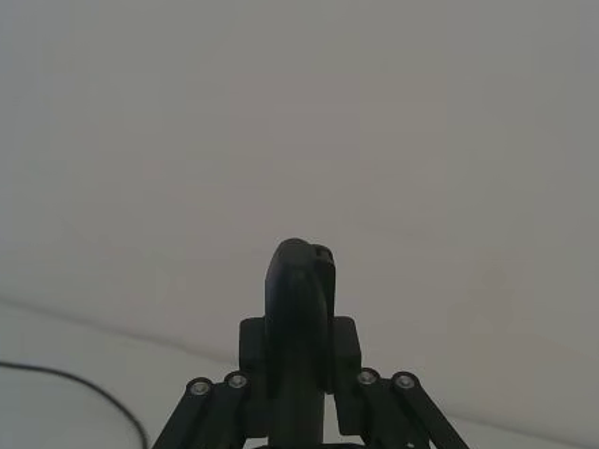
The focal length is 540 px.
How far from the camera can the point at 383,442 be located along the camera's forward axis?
0.430 feet

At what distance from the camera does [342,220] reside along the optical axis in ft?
1.635

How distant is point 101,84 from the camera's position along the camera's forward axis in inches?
20.40

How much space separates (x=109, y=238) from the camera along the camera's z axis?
1.908 feet

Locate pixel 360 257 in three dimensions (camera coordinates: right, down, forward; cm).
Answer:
(5.7, 3.1, 50.7)

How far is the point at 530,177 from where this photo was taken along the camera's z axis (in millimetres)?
437

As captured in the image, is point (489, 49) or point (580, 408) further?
point (580, 408)

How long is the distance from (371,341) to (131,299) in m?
0.273

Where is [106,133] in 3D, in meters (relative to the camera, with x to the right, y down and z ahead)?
(-0.197, -0.093, 0.536)

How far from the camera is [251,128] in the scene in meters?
0.492

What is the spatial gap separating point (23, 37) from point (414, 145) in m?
0.400

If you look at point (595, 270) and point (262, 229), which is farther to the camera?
point (262, 229)

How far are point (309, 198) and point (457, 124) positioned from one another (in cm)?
14.6

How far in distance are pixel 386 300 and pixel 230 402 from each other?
0.386 metres

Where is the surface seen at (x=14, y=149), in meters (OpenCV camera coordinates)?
(-0.316, -0.083, 0.574)

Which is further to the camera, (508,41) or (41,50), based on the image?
(41,50)

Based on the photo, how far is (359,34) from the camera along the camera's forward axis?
17.11 inches

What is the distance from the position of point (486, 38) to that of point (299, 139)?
0.172 metres

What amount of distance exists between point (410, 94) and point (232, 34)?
16.2 cm

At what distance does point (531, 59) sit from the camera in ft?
1.335

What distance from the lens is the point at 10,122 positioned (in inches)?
22.20
